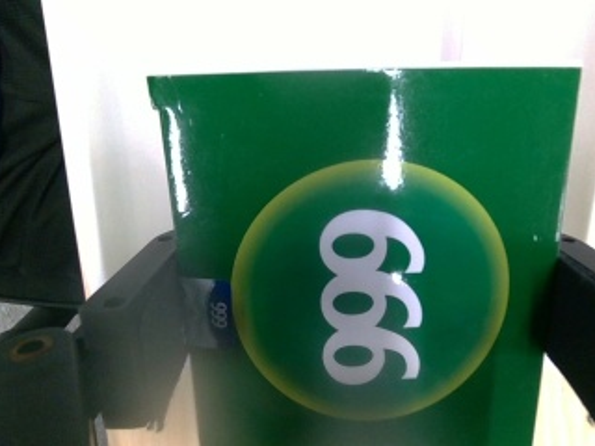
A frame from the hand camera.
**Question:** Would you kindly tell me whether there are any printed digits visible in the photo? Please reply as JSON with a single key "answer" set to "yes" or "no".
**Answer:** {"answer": "yes"}

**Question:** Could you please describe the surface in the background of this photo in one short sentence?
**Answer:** It is a pale, whitish surface with a light wood-like tone near the bottom.

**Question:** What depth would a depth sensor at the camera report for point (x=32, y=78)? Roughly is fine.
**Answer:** About 13 in

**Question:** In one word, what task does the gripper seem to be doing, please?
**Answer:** Grasping

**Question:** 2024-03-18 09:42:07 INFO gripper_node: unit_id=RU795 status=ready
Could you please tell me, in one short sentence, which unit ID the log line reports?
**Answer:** The log line reports the unit ID RU795.

